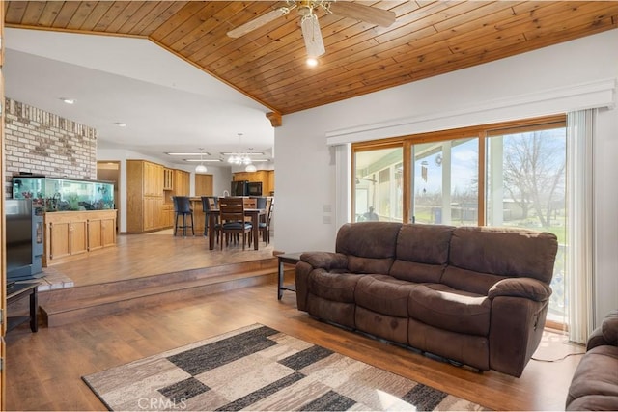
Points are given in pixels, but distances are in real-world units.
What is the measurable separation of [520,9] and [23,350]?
4826 millimetres

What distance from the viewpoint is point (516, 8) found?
2.75 metres

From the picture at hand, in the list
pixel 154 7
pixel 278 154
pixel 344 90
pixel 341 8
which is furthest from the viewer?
pixel 278 154

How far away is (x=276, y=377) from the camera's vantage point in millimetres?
2309

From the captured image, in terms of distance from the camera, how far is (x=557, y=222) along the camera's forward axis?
3283 mm

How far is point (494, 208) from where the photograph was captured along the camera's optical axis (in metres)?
3.62

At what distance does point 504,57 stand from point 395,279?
2407 millimetres

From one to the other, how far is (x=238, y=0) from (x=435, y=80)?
223 centimetres

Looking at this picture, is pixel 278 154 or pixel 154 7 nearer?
pixel 154 7

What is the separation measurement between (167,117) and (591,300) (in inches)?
247

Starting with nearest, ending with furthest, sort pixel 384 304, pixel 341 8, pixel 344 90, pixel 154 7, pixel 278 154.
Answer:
pixel 341 8
pixel 384 304
pixel 154 7
pixel 344 90
pixel 278 154

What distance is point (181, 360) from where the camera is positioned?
254cm

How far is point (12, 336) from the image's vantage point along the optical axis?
9.65 feet

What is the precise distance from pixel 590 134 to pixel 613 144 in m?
0.18

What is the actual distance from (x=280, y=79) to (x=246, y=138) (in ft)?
11.4

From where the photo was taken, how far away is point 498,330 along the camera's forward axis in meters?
2.26

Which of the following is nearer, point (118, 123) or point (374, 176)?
point (374, 176)

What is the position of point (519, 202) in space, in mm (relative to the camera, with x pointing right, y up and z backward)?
(2165, 40, -3486)

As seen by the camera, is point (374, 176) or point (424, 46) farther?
point (374, 176)

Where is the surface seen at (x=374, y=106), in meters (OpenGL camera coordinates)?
(0.84, 1.29, -4.39)

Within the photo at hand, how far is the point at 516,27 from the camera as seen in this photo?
9.67 ft

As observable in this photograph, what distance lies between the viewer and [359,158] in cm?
483

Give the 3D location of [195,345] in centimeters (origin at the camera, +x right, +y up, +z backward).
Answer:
(-94, -116, -281)
